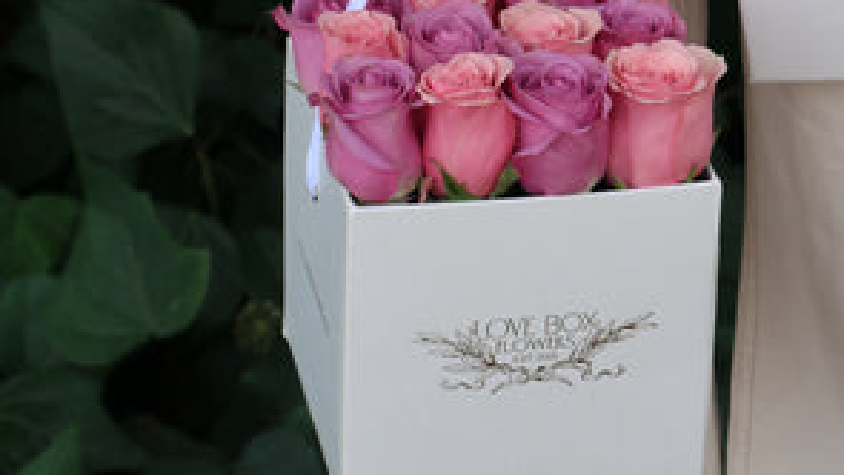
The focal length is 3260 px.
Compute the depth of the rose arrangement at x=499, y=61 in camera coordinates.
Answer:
1.35 meters
